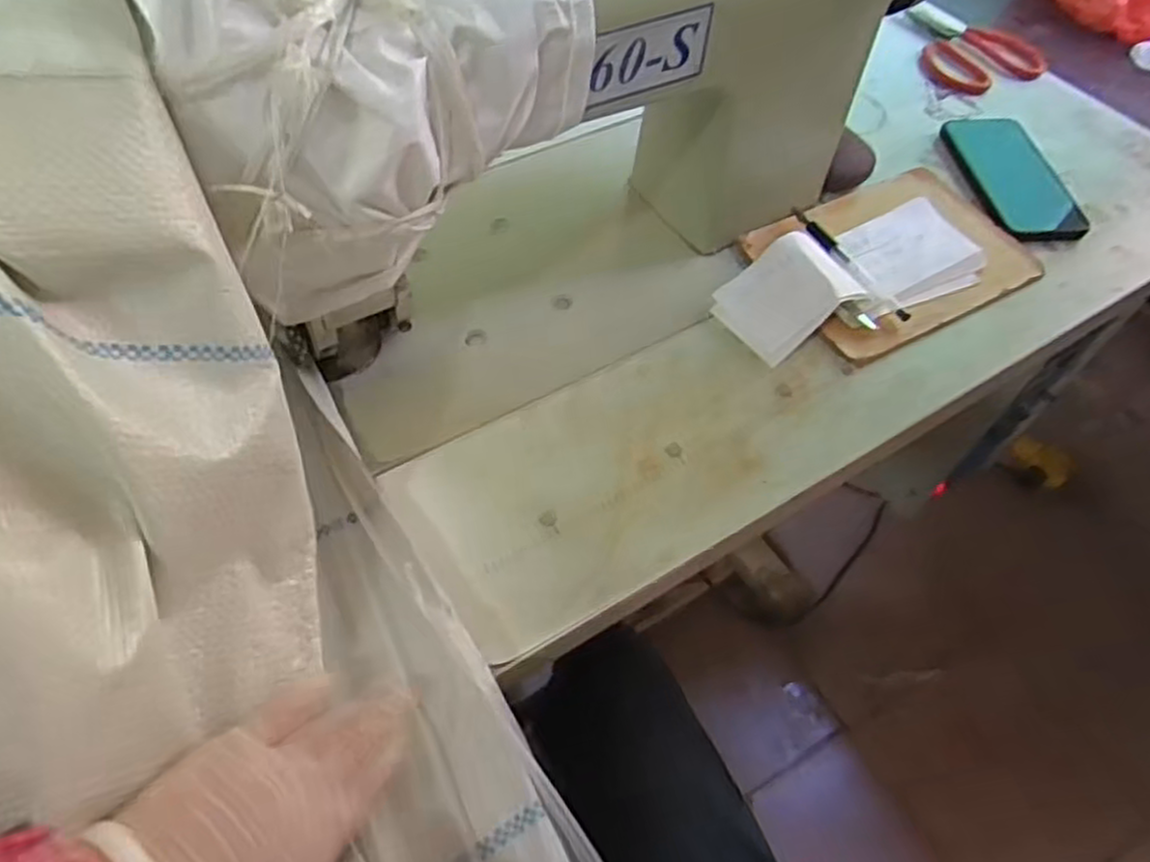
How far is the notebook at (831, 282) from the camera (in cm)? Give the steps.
Edge pixels: (719, 322), (963, 231)
Physical span ≈ 20.1 cm
Span in the image = √((963 − 719)² + (322 − 231)²) = 260 px
Focal length ≈ 770 px
Distance = focal length × physical span ÷ span in the image = 770 × 20.1 ÷ 260 = 59.5 cm
